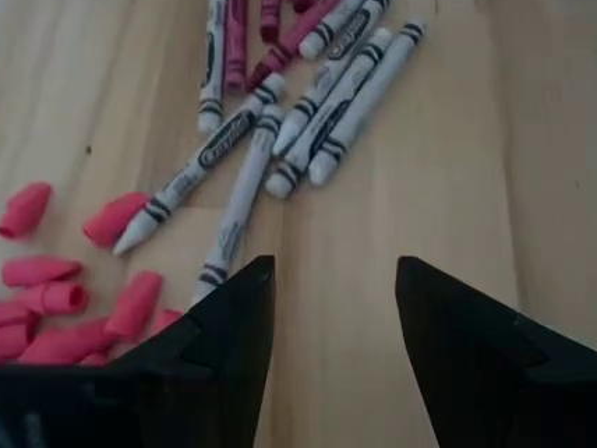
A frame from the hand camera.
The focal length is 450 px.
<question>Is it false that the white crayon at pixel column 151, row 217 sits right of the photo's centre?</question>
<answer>yes</answer>
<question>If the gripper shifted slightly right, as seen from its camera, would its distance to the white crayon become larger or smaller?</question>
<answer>larger</answer>
